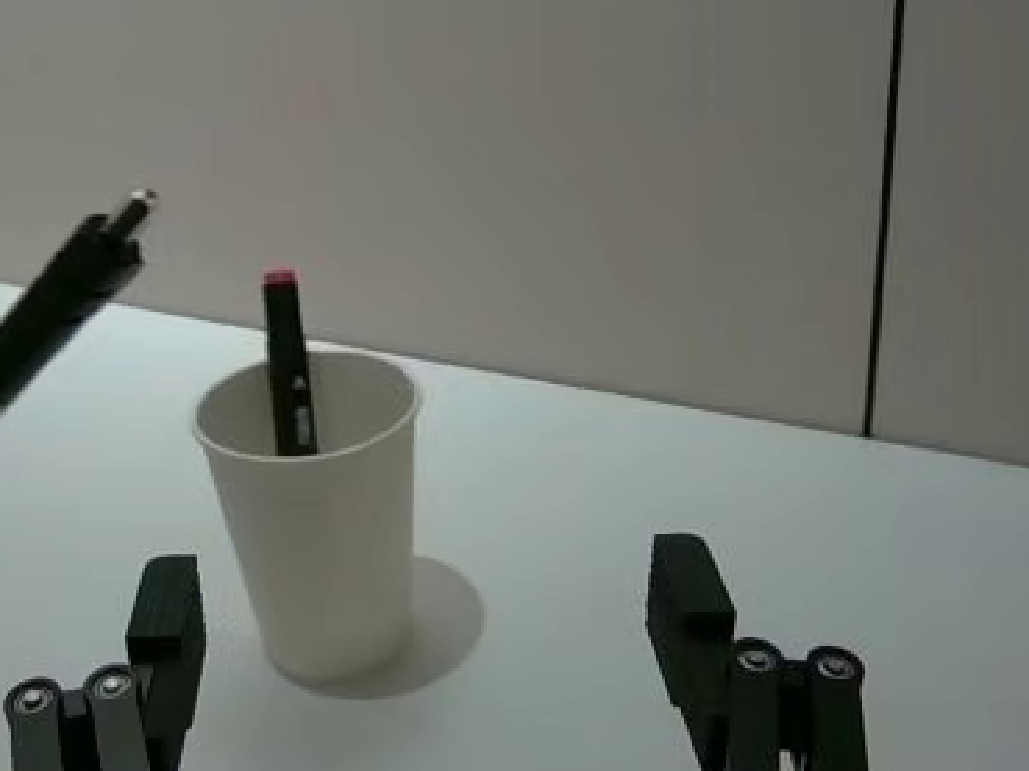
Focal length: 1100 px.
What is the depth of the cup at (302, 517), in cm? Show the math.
True span ≈ 7.0 cm
Opposite edges: (226, 517), (410, 517)
Apparent span = 410 − 226 = 184 px
Distance = focal length × true span ÷ apparent span = 1100 × 7.0 ÷ 184 = 41.8 cm
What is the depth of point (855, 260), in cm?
53.7
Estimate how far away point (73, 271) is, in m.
0.185
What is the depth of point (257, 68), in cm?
67.2
